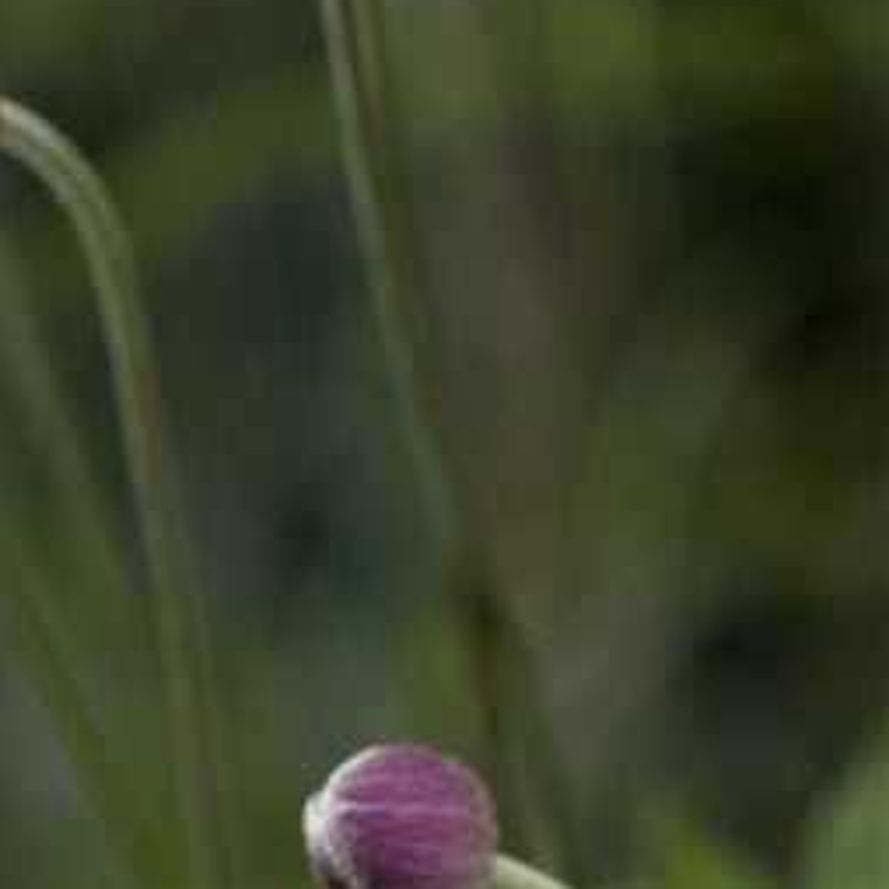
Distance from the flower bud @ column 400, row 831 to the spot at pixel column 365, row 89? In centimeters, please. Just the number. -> 4.9
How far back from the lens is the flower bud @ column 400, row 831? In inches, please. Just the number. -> 10.7
